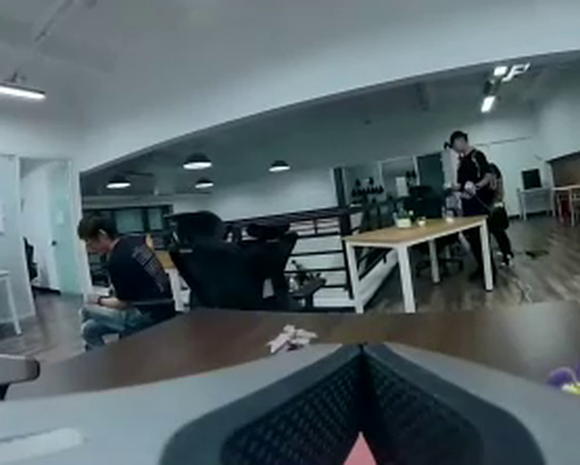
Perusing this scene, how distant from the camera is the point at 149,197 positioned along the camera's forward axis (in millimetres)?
5827

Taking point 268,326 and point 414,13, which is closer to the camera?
point 268,326

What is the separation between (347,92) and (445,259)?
8.018 ft

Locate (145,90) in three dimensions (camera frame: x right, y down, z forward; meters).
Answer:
(-2.015, -1.821, 3.943)

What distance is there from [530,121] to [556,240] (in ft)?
6.866

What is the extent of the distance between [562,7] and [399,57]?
1.587 meters

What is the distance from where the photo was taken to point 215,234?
4.419 feet

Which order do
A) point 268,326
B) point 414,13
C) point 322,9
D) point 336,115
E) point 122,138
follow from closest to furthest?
1. point 268,326
2. point 414,13
3. point 322,9
4. point 122,138
5. point 336,115

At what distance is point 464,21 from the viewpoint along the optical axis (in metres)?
2.090

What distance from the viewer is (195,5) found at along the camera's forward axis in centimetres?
315.8

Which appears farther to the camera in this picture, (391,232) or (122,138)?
(122,138)

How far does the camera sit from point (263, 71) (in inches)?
121.31

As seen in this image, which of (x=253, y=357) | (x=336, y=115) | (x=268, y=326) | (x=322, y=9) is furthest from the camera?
(x=336, y=115)

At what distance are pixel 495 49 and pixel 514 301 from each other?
221.3 cm

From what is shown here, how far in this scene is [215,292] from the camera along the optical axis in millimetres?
1508

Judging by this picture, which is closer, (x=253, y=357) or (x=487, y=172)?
(x=253, y=357)

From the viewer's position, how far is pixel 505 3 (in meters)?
1.869

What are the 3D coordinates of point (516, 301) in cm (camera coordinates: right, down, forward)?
(185.1, 64.2, 220.4)

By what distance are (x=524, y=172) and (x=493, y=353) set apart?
530.4 centimetres

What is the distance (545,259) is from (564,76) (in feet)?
10.853

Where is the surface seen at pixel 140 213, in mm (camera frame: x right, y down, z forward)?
(-2820, -303, 5917)

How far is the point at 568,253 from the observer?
2851mm

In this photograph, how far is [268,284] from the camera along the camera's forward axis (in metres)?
2.547
